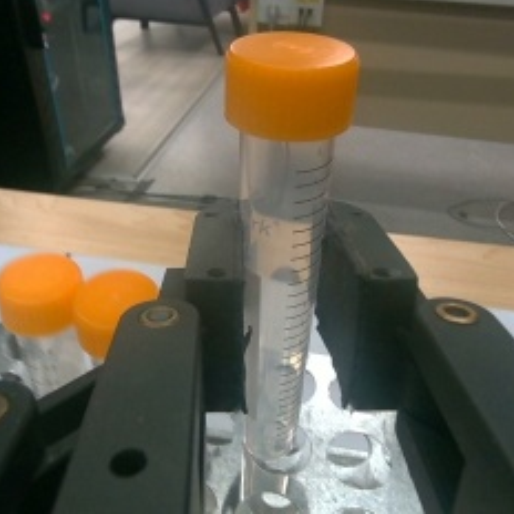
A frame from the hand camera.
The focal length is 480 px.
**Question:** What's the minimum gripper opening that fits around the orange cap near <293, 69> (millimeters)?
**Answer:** Something like 18 millimeters.

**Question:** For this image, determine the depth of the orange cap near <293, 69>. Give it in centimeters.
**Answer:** Somewhere near 6.2 centimeters.

